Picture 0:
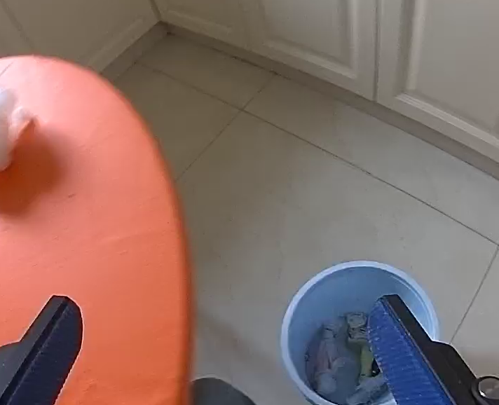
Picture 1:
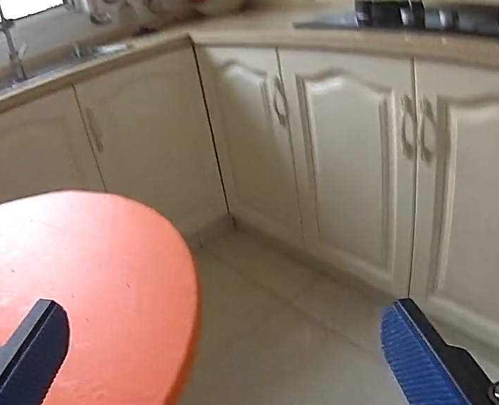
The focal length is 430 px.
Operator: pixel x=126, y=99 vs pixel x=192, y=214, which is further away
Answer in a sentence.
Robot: Of pixel x=126, y=99 and pixel x=192, y=214, the one sitting further away is pixel x=192, y=214.
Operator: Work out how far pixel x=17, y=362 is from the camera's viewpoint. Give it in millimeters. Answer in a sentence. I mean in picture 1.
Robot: From where the picture was taken, pixel x=17, y=362 is about 83 millimeters away.
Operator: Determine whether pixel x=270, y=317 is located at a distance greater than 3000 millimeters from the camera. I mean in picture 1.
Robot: no
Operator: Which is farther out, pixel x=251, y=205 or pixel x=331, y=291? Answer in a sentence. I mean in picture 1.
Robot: When pixel x=251, y=205 and pixel x=331, y=291 are compared by camera distance, the farther is pixel x=251, y=205.
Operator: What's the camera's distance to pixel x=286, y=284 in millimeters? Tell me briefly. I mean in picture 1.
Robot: The range from the camera to pixel x=286, y=284 is 1436 millimeters.
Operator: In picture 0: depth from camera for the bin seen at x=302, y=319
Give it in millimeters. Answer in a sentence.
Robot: The camera's distance to the bin seen at x=302, y=319 comes out to 734 millimeters.
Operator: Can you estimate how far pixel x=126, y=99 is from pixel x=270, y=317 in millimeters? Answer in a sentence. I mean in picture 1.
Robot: The segment joining pixel x=270, y=317 and pixel x=126, y=99 has a length of 820 millimeters.
